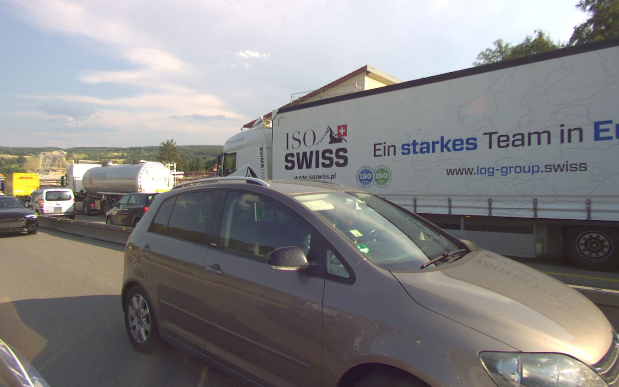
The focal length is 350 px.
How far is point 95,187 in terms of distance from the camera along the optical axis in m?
22.2

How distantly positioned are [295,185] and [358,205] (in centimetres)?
63

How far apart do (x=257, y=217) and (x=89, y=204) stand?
77.5ft

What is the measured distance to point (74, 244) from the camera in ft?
33.2

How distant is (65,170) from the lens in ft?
84.3

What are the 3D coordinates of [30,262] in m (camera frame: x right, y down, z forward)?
(-6.10, 1.47, 7.39)

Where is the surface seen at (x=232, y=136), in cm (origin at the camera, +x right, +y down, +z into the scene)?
(-281, -203, 1268)

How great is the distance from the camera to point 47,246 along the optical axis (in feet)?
32.3

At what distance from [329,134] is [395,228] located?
6.97 meters

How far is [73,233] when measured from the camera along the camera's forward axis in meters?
12.2

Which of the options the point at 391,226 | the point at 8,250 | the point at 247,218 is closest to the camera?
the point at 391,226

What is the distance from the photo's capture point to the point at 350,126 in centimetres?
940

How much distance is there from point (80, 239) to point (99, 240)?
110 centimetres

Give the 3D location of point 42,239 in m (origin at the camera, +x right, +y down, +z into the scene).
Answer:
(-8.82, 1.48, 11.19)

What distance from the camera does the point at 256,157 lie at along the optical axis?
11733 millimetres

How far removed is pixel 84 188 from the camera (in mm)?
23531

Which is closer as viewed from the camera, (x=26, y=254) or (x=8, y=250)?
(x=26, y=254)

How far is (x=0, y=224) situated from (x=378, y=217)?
1414 cm

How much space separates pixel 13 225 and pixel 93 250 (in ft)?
18.7

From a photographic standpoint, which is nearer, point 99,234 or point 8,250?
point 8,250

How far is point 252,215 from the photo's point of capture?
3.52 metres

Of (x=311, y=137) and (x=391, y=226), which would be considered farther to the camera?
(x=311, y=137)

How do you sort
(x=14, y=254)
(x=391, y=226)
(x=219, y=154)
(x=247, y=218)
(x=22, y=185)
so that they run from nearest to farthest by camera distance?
(x=391, y=226) → (x=247, y=218) → (x=14, y=254) → (x=219, y=154) → (x=22, y=185)
